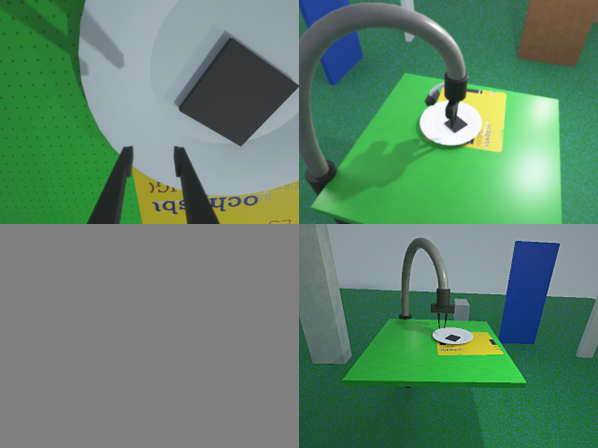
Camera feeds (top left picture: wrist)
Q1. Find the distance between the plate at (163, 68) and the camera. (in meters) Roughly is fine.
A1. 0.16 meters

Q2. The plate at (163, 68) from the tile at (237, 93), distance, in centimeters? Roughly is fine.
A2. 6 centimeters

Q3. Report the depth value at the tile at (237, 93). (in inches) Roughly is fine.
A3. 6 inches

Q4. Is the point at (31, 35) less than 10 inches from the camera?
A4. yes

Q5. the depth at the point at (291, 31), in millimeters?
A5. 143 millimeters

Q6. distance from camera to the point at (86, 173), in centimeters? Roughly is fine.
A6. 21 centimeters

